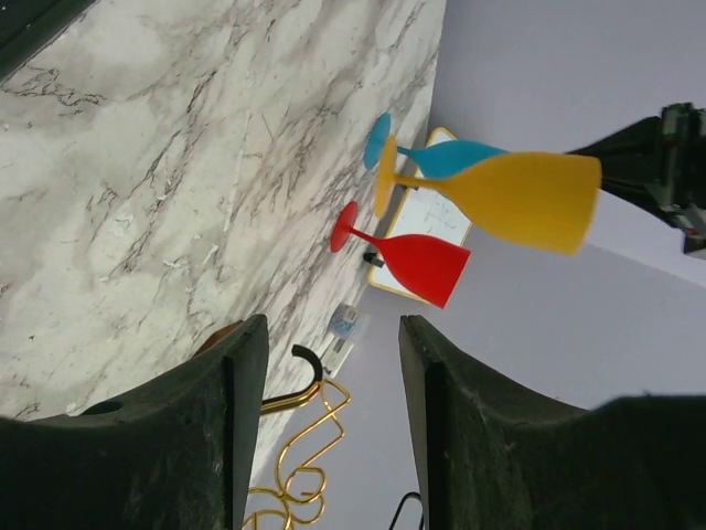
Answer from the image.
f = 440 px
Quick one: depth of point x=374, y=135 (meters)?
0.537 meters
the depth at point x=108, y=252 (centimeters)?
22.9 centimeters
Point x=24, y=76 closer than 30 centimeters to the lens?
yes
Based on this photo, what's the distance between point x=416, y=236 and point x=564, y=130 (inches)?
14.6 inches
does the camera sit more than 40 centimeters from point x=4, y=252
no
